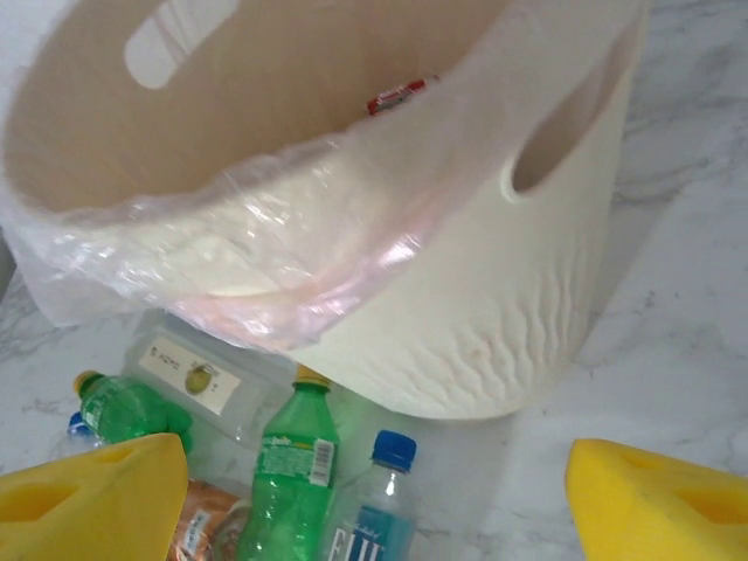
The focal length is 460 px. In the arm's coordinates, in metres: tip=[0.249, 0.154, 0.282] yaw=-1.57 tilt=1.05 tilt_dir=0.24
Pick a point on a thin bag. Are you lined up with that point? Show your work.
Thin bag: pixel (292, 234)
Spot straight below the gripper: (535, 545)
Gap right in the picture ≈ -0.015 m
Gap up in the picture ≈ 0.051 m
Picture right, in the arm's axes = (cos(yaw), sin(yaw)) = (cos(-1.57), sin(-1.57)) = (0.001, -1.000)
Picture up, in the arm's axes = (-sin(yaw), cos(yaw)) = (1.000, 0.001)
Move = gap right * picture right + gap up * picture up = -0.015 * (0.001, -1.000) + 0.051 * (1.000, 0.001) = (0.051, 0.015) m
Target = tip + move = (0.249, 0.154) + (0.051, 0.015) = (0.300, 0.169) m
Distance to move = sqrt(0.051^2 + 0.015^2) = 0.053 m
Lined up (within 0.02 m)? 0.053 >= 0.02, so no
